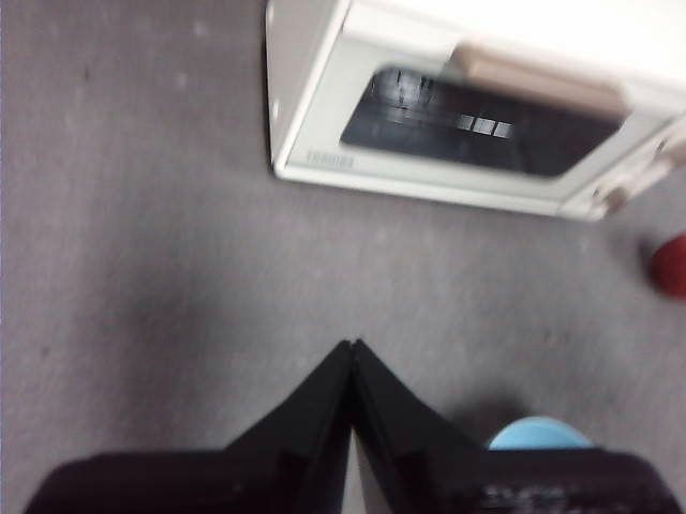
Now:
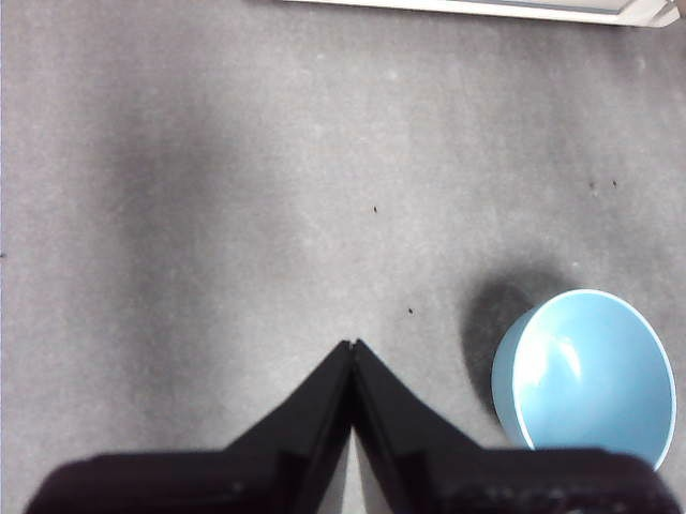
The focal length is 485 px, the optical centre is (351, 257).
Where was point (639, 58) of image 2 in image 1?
[580, 242]
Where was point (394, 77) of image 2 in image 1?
[382, 238]
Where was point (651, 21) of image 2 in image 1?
[586, 216]
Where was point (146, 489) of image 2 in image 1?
on the gripper
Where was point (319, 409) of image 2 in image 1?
on the gripper
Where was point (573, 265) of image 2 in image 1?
[535, 402]
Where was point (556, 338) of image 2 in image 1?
hidden
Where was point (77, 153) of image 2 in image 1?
[127, 274]
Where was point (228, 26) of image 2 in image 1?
[257, 194]
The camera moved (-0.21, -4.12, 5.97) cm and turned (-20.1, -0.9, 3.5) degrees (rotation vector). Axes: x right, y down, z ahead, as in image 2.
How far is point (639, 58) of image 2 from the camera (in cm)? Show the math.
Match in image 1: (580, 242)
Lens distortion: small
Corrected for the turn = (580, 242) rotated by (20.1, 0.9, -3.5) degrees = (602, 45)
Disparity in x = 602 - 639 = -37 px
Pixels from centre = 602 - 351 = 251 px
Depth = (focal length * move right - pixels from centre * move ahead) / disparity = (485 * (-0.21) - 251 * 5.97) / (-37) = (-101.85 - 1498.47) / (-37) = -1600.32 / (-37) = 43.3 cm
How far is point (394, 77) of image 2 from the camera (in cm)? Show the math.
Match in image 1: (382, 238)
Lens distortion: small
Corrected for the turn = (382, 238) rotated by (20.1, 0.9, -3.5) degrees = (386, 55)
Disparity in y = 55 - 77 = -22 px
Pixels from centre = 55 - 257 = -202 px
Depth = (focal length * move down - pixels from centre * move ahead) / disparity = (485 * (-4.12) - (-202) * 5.97) / (-22) = (-1998.2 - (-1205.94)) / (-22) = -792.26 / (-22) = 36.0 cm
